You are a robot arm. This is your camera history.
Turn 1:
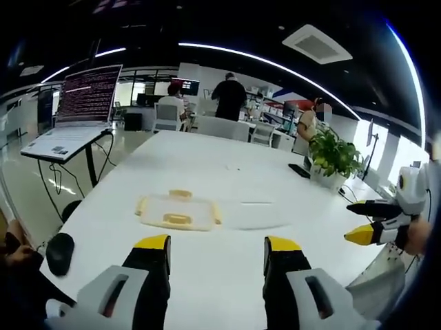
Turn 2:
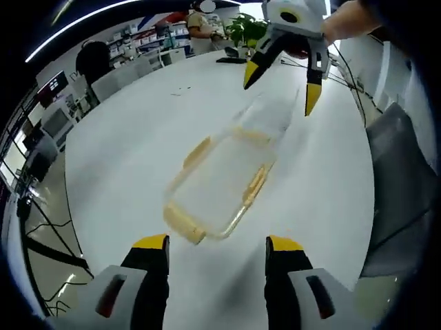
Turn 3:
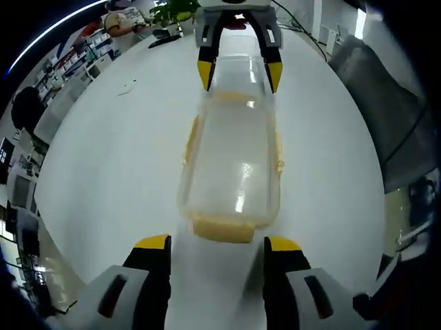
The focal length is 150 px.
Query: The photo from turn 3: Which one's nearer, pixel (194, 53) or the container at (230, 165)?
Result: The container at (230, 165).
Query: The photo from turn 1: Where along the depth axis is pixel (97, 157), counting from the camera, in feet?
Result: 6.7 feet.
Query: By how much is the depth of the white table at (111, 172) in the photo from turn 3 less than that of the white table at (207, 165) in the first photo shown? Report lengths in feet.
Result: 1.4 feet.
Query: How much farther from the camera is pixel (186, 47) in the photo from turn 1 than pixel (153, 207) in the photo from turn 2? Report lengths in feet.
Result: 10.5 feet.
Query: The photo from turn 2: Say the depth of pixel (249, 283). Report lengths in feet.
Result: 0.4 feet.
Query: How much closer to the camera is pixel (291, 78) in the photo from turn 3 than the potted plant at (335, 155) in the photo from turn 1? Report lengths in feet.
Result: 1.2 feet.
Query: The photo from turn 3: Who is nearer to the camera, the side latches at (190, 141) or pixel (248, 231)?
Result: Pixel (248, 231).
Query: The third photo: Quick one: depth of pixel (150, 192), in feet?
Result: 0.6 feet.
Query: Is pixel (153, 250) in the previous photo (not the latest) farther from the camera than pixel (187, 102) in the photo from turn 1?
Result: No.
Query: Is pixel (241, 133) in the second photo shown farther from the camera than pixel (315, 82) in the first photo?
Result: No.
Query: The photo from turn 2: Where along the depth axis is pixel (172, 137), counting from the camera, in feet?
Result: 0.9 feet.
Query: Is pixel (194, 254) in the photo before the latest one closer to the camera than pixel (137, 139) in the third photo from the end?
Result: Yes.
